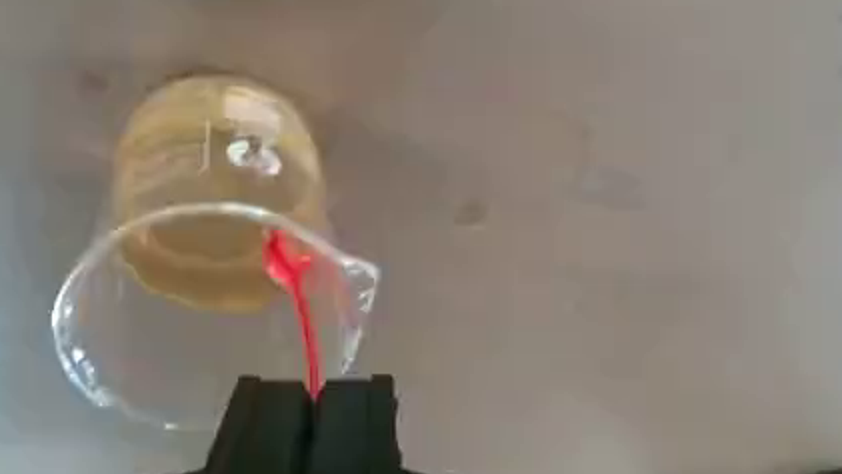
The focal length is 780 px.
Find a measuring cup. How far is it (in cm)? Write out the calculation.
Pixel: (179, 305)
Endpoints: (166, 427), (293, 107)
Size in pixels = sqrt((293 - 166)**2 + (427 - 107)**2) = 344 px
Physical size ~ 10.8 cm
Depth = focal length * physical size / size in pixels = 780 * 10.8 / 344 = 24.5 cm
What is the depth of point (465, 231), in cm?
31.0
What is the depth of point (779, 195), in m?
0.320
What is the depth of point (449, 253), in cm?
31.4
